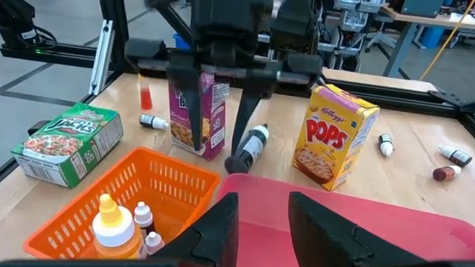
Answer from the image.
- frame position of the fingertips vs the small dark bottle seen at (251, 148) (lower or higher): lower
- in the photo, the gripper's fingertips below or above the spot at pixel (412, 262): above
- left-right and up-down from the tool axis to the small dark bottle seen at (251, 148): right 0.4 in and down 2.8 in
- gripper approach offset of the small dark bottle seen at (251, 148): 10.5 in
